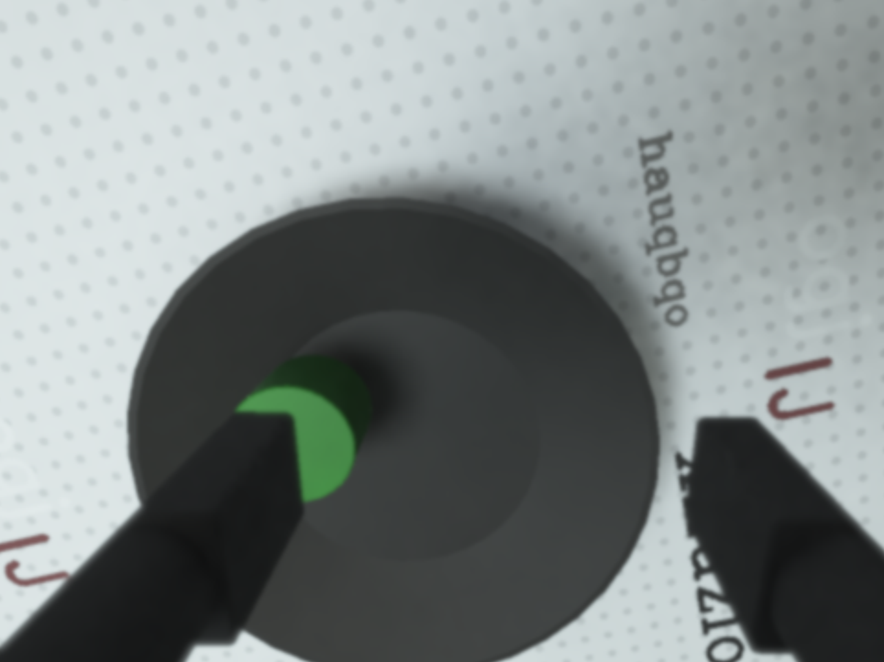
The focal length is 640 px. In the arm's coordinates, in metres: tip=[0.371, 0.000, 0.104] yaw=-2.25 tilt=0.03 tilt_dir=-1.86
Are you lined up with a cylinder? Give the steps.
Cylinder: at (320, 415)
Where the gripper would land: (486, 311)
Offset right in the image ≈ -0.048 m
Offset up in the image ≈ -0.025 m
Image right, in the arm's axes = (cos(yaw), sin(yaw)) = (cos(-2.25), sin(-2.25)) = (-0.628, -0.778)
Image up, in the arm's axes = (-sin(yaw), cos(yaw)) = (0.778, -0.628)
Move = offset right × image right + offset up × image up = -0.048 × (-0.628, -0.778) + (-0.025) × (0.778, -0.628) = (0.011, 0.053) m
Target = tip + move = (0.371, 0.000) + (0.011, 0.053) = (0.382, 0.053) m
Length of the move = √(0.011² + 0.053²) = 0.054 m
Lined up (within 0.02 m)? 0.054 ≥ 0.02, so no
